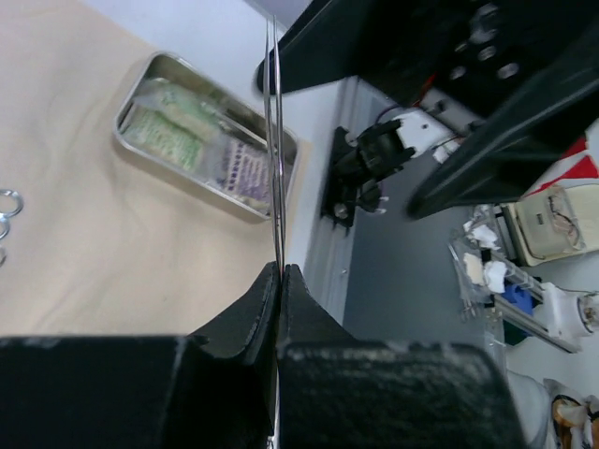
**Question:** Which object lies further away from the lens, the point at column 78, row 310 or the point at column 353, row 215?
1: the point at column 353, row 215
2: the point at column 78, row 310
**Answer:** 1

**Question:** Could you estimate how far the point at column 537, row 404 is from the camera?
1: 101.4 cm
2: 204.0 cm
**Answer:** 1

**Question:** From this vantage point, how far off is the point at column 198, row 239?
1: 100.7 cm
2: 216.3 cm
3: 46.9 cm
4: 21.8 cm
**Answer:** 3

